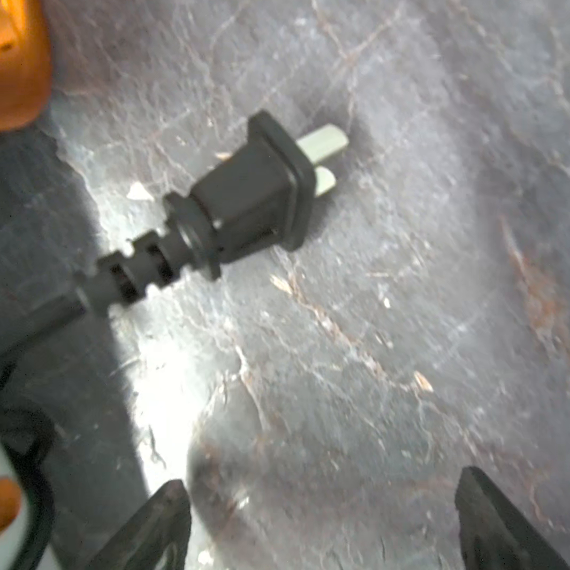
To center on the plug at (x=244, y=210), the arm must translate left.
